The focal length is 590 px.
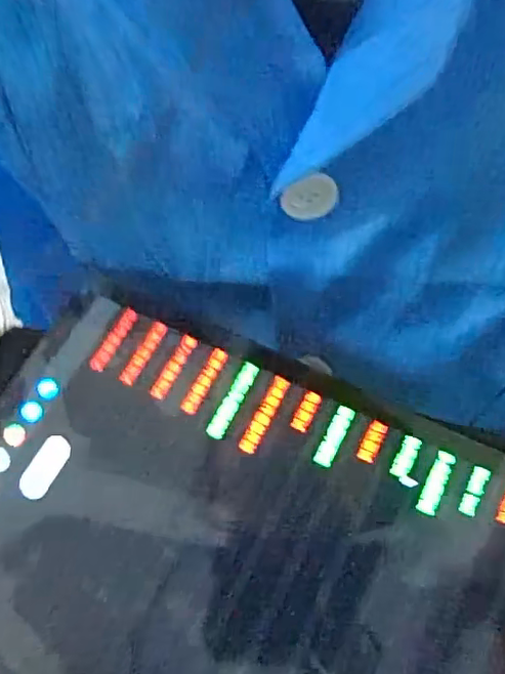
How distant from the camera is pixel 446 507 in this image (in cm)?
19.9

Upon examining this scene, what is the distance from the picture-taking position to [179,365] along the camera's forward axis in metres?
0.24

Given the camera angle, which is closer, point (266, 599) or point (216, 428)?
point (266, 599)

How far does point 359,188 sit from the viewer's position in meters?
0.20

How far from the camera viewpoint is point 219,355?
236 millimetres

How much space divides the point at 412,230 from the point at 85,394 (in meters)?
0.14

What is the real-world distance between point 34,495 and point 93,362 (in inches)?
2.09

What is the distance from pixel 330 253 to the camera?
0.744 feet

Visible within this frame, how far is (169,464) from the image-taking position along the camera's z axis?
0.22m

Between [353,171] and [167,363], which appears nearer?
[353,171]

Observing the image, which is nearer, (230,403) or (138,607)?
(138,607)

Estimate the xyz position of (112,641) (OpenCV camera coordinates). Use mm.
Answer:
(-45, 101, 198)

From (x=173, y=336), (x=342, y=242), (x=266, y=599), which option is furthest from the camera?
(x=173, y=336)

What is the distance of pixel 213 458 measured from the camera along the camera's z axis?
0.22 meters

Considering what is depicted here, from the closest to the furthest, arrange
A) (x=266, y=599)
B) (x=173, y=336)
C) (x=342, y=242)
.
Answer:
(x=266, y=599)
(x=342, y=242)
(x=173, y=336)

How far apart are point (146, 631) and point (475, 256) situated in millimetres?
173

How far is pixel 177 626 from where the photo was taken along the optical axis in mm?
198

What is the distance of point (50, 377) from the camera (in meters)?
0.24

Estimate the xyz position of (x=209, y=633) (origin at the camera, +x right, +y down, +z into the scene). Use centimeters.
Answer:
(-1.4, 9.9, 19.5)

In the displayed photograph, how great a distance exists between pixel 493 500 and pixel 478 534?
13 mm

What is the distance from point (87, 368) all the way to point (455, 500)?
0.15m

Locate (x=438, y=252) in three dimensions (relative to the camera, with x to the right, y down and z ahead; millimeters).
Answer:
(69, -31, 212)

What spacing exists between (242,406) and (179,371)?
0.03 metres
